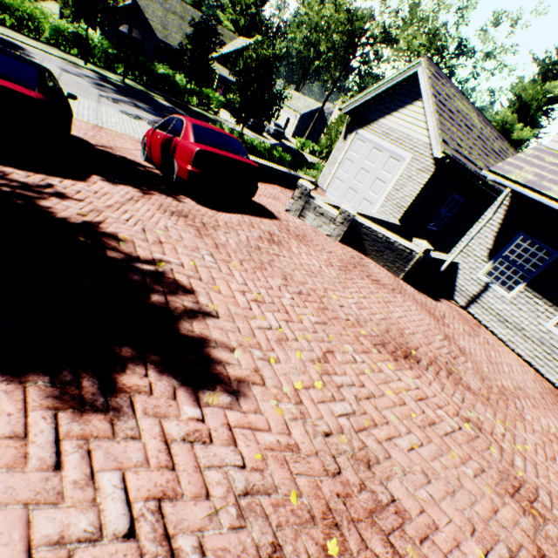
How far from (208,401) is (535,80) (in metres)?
30.0

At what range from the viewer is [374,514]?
7.95 feet

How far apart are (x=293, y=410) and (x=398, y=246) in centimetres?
599

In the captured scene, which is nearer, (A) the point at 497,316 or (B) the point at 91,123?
(A) the point at 497,316

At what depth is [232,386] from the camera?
9.23 feet

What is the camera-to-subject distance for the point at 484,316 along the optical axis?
8250 mm

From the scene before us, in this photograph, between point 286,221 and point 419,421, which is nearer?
point 419,421

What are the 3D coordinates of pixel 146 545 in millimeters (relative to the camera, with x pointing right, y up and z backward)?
(-808, -1630, -1707)

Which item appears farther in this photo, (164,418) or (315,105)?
(315,105)

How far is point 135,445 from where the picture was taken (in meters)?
2.08

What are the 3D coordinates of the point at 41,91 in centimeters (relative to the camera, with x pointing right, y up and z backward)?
(-431, 341, -506)

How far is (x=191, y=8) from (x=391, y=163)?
37.9 metres

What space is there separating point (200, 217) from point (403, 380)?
14.9ft

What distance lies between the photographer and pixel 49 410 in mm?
2031

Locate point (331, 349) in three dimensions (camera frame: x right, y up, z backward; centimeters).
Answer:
(75, -99, -394)

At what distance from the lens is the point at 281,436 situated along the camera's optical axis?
8.59 ft

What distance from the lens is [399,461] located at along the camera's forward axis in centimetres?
298

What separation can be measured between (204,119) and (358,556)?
27780mm

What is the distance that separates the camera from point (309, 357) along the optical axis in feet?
11.8

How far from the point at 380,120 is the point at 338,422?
12227 millimetres

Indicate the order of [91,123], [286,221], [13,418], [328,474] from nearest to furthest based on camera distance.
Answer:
1. [13,418]
2. [328,474]
3. [286,221]
4. [91,123]

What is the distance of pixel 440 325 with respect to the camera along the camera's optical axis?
670 centimetres

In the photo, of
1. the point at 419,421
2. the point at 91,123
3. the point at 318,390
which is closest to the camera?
the point at 318,390
